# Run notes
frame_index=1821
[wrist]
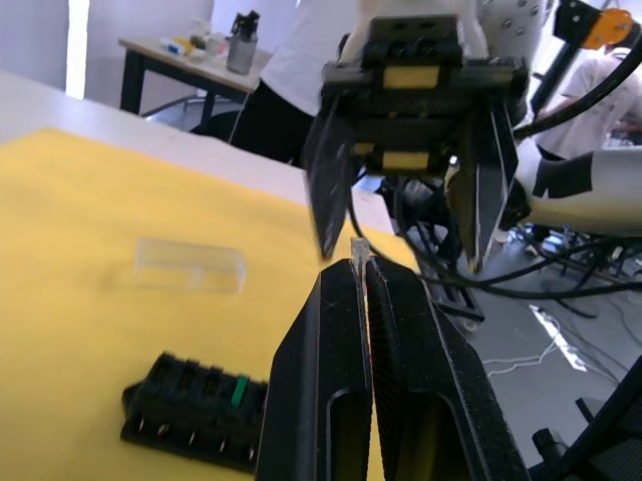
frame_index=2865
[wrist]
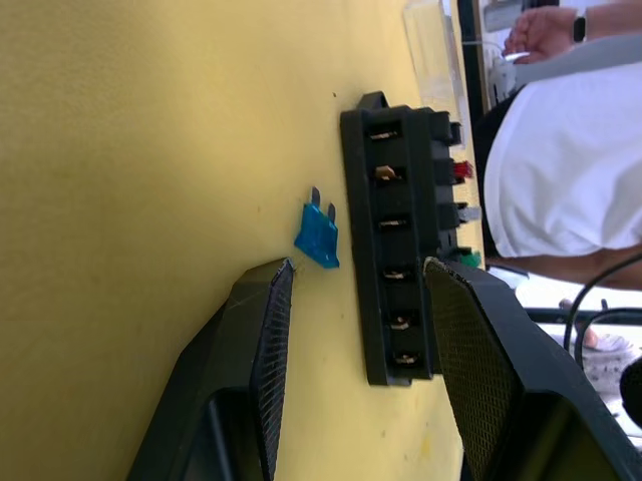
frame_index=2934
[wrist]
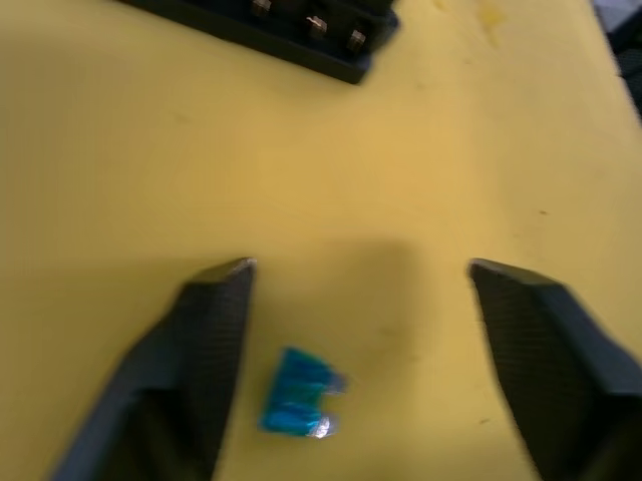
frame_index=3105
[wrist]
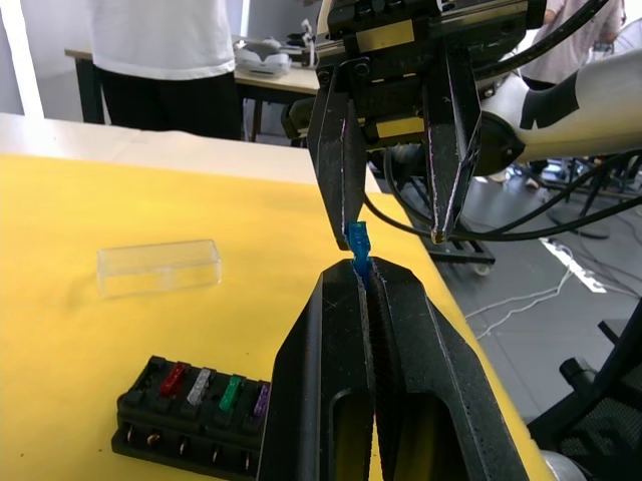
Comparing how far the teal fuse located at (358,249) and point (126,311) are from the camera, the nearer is the teal fuse located at (358,249).
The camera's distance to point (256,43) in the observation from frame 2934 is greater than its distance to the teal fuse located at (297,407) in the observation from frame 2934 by 3.1 centimeters.
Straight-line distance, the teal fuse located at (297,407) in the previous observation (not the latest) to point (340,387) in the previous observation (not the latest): 1.4 centimeters.
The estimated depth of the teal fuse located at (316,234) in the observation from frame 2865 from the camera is 11.4 centimeters.
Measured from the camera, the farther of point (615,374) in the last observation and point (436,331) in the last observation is point (615,374) in the last observation.
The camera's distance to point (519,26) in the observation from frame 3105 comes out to 12.6 centimeters.
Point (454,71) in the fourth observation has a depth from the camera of 12.9 centimeters.
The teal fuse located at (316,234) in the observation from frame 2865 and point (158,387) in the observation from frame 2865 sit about 6.0 centimeters from each other.
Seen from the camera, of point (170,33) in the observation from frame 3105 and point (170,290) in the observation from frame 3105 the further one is point (170,33) in the observation from frame 3105.
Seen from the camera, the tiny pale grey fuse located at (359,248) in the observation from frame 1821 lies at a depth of 10.2 centimeters.
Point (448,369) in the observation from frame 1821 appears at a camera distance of 6.0 centimeters.
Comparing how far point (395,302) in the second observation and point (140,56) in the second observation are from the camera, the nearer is point (140,56) in the second observation.
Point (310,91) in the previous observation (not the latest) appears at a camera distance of 12.9 centimeters.
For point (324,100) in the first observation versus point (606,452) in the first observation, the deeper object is point (606,452) in the first observation.
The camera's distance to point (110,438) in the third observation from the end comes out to 6.1 centimeters.
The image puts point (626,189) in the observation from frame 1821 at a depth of 30.2 centimeters.
